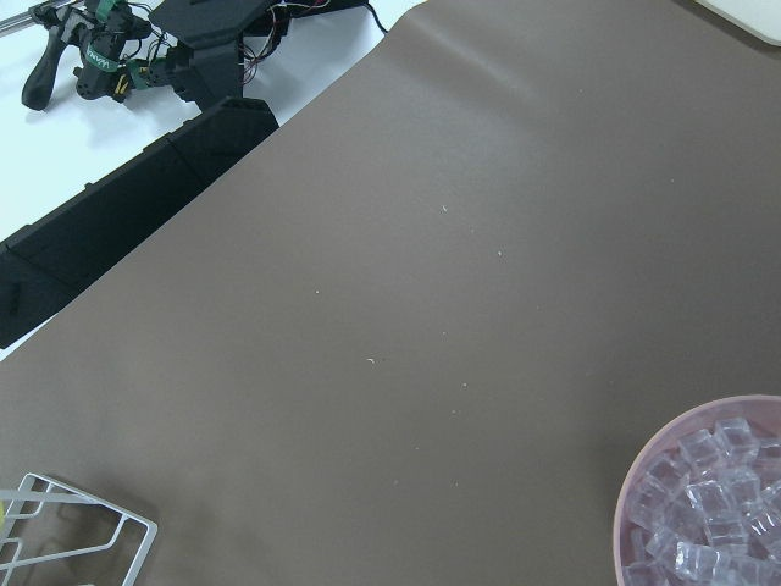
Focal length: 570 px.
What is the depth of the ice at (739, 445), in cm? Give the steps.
Actual size ≈ 3.4 cm
Endpoints: (725, 420), (749, 461)
Size in pixels = √((749 - 725)² + (461 - 420)²) = 48 px
Distance from the camera = focal length · actual size / size in pixels = 570 · 3.4 / 48 = 40.4 cm
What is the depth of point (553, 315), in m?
0.498
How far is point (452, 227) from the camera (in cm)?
54.2
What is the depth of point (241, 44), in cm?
67.4
